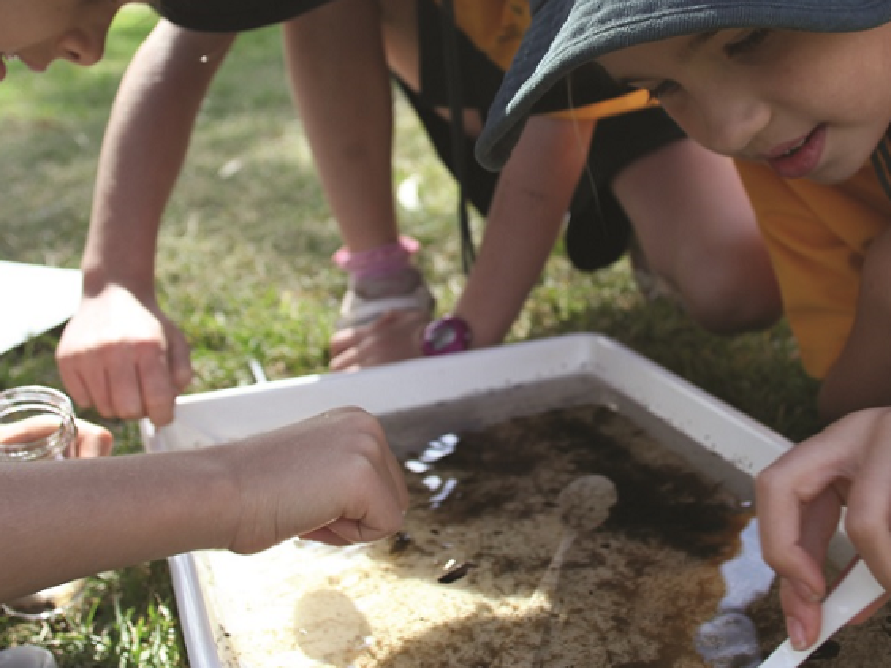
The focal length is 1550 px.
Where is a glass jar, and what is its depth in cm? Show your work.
Position in the image: (30, 444)
Endpoints: (21, 388), (46, 618)
Span in the image = sqrt((46 - 21)^2 + (618 - 388)^2) = 231 px
Physical span: about 11.2 cm
Distance from the camera = focal length * physical span / span in the image = 1550 * 11.2 / 231 = 75.2 cm
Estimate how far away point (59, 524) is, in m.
0.538
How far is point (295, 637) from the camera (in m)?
0.679
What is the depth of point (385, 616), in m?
0.691
